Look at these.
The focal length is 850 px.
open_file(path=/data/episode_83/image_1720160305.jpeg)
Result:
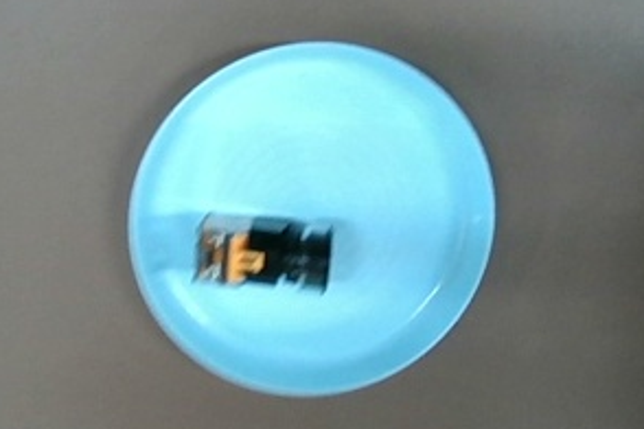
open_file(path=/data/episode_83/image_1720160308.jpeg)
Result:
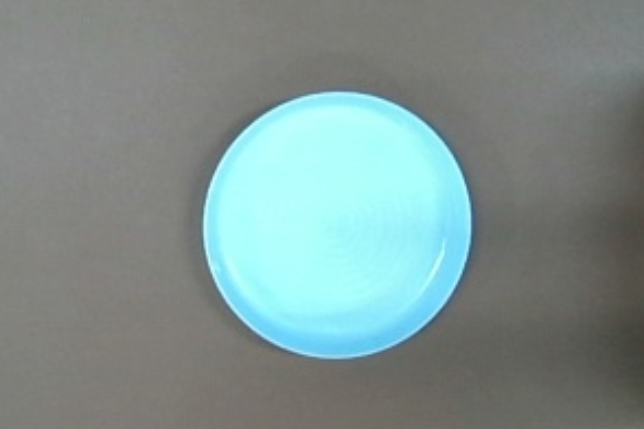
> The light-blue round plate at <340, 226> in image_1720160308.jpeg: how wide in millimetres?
188 millimetres
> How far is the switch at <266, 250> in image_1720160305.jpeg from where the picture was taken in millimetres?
417 millimetres
